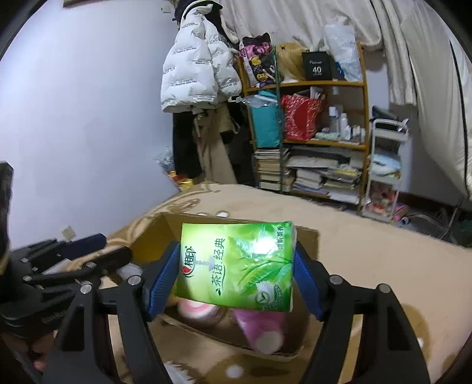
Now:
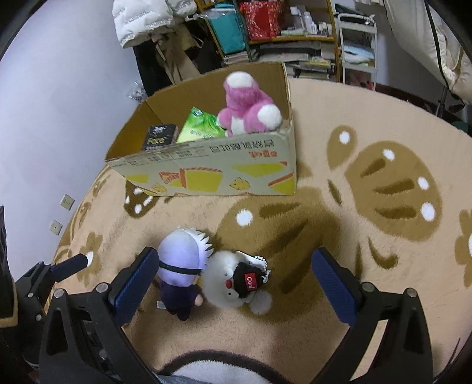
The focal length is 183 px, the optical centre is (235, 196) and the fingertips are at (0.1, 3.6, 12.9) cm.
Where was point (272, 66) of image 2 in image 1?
[307, 232]
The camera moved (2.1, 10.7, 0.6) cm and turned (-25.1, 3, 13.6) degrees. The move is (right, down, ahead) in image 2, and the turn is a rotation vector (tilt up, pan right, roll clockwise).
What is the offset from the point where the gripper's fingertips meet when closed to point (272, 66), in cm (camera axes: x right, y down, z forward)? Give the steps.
Same point in image 1: (307, 232)
Lens distortion: too large to triangulate
Depth ≈ 19.3 cm
Right of the camera ≈ 4.9 cm
Down from the camera ≈ -17.2 cm
Offset = (right, down, depth) − fingertips = (4.9, -17.2, 19.3) − (0.1, 3.6, 12.9) = (4.8, -20.8, 6.4) cm
Would the fingertips close on that exact spot? no
